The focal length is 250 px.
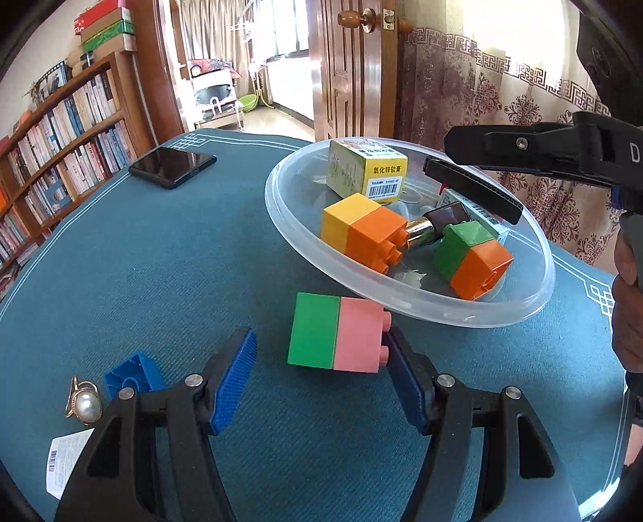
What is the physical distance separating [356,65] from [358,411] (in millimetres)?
770

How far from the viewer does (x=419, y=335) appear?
5.14 inches

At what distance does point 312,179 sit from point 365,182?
50 millimetres

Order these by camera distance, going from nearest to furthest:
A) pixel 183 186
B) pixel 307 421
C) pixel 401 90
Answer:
pixel 307 421, pixel 183 186, pixel 401 90

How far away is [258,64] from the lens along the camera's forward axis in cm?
301.1

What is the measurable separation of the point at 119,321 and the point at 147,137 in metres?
1.053

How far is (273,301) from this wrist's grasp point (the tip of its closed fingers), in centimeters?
3.4

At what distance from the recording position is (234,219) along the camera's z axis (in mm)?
194

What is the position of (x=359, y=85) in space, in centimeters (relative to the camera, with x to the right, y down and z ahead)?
(11.9, -51.7, 55.1)

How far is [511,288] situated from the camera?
0.140 meters

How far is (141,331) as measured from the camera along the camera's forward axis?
129mm

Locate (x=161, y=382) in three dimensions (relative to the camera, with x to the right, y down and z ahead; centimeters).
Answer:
(-8.4, 6.1, 10.3)

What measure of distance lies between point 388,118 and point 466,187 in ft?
1.459

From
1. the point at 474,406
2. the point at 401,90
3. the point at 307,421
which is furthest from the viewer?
the point at 401,90

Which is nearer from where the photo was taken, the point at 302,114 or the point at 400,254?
the point at 400,254

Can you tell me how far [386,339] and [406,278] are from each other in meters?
0.054

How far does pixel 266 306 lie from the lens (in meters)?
0.144

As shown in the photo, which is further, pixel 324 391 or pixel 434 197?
pixel 434 197

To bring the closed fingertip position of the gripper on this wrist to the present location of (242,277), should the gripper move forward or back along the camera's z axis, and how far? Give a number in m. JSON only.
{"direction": "forward", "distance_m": 0.026}

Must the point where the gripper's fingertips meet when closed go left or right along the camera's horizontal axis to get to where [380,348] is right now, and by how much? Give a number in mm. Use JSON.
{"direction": "right", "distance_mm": 26}

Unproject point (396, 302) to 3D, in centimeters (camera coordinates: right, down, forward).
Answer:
(3.1, 1.3, 9.4)

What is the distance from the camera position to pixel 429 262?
15.3 cm

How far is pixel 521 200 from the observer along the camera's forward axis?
43.6cm

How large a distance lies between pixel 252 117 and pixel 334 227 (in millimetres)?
3960

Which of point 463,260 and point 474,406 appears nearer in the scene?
point 474,406

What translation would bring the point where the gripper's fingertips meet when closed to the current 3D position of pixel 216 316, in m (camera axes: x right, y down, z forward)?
(-0.061, -0.006, 0.008)

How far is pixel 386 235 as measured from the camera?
12.5cm
